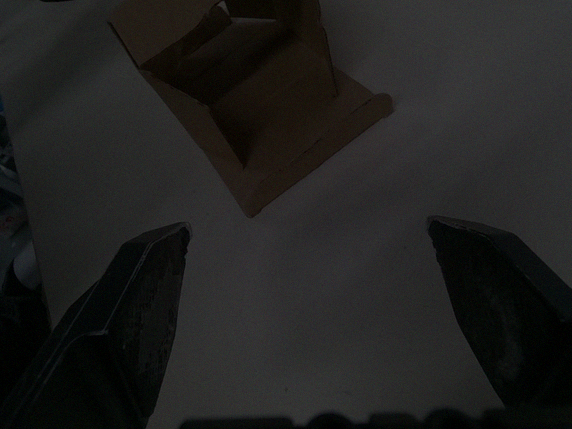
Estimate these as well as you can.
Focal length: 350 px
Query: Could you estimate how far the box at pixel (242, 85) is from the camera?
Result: 0.229 m
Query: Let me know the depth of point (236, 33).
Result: 0.258 m
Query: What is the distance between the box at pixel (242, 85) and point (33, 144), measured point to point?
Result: 0.184 m
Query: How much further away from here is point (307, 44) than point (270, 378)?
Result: 0.082 m
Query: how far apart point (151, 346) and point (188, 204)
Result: 0.133 m
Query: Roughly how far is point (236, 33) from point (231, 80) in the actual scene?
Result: 0.050 m
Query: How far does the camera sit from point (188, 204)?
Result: 0.196 m
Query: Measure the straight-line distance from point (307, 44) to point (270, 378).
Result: 0.192 m
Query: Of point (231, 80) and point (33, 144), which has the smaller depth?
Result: point (231, 80)
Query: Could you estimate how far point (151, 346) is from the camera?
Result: 0.070 m
